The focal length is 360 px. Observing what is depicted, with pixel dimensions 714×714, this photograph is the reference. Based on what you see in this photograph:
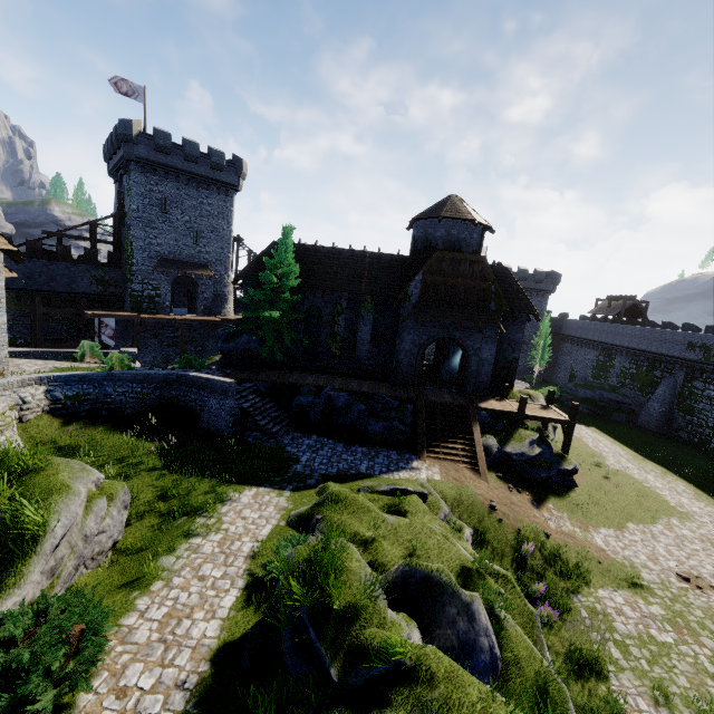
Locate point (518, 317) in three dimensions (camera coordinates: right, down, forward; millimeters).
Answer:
(11635, -2858, 25766)

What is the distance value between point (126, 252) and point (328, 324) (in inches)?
912

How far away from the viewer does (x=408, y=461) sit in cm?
1766

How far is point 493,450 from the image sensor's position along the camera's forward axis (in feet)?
62.3

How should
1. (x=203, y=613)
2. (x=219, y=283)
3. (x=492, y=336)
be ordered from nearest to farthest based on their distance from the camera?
(x=203, y=613) → (x=492, y=336) → (x=219, y=283)

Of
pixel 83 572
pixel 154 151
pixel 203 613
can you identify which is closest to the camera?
pixel 203 613

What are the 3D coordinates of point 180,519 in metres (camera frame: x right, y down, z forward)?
(-5.67, 5.20, 11.44)

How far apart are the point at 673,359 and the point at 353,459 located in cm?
3749

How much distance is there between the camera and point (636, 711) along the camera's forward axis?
9281 millimetres

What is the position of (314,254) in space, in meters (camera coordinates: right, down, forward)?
(-3.26, -7.75, 27.09)

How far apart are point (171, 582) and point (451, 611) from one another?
22.0ft

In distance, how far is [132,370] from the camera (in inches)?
717

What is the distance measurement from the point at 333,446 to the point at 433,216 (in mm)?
17548

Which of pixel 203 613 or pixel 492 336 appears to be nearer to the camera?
pixel 203 613

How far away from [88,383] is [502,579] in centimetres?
1901

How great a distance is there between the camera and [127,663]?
6.63 meters

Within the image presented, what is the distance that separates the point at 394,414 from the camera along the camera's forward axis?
19969 mm

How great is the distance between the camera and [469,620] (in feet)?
26.8

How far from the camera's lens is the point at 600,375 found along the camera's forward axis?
47781 mm

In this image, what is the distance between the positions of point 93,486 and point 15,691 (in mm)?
4171

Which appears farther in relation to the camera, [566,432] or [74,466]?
[566,432]

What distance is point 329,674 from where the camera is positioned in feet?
20.3

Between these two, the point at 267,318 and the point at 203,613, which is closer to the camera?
the point at 203,613
